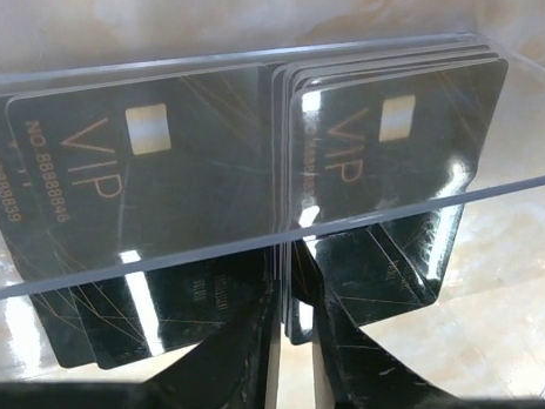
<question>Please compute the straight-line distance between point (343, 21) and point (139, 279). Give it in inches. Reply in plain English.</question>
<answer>The estimated distance from point (139, 279) to point (343, 21) is 3.3 in.</answer>
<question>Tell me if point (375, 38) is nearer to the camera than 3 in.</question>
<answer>No</answer>
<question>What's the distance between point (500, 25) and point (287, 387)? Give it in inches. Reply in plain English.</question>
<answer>The real-world distance between point (500, 25) and point (287, 387) is approximately 6.0 in.</answer>
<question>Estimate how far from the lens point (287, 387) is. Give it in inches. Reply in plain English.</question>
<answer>Point (287, 387) lies at roughly 8.1 in from the camera.</answer>
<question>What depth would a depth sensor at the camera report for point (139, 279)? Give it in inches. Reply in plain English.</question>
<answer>The scene depth at point (139, 279) is 5.4 in.</answer>
